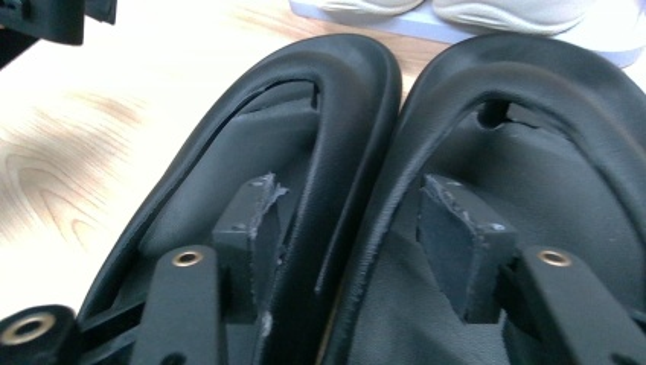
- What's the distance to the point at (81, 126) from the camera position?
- 26.0 centimetres.
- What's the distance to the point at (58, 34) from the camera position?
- 15.3 centimetres.
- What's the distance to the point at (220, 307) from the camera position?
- 5.5 centimetres.
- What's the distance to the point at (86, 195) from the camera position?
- 21.9 centimetres.
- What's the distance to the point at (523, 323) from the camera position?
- 6.2 centimetres.
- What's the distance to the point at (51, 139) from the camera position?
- 26.0 centimetres.
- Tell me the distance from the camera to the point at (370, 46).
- 19.5 centimetres.
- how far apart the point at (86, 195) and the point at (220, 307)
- 21.5 centimetres.
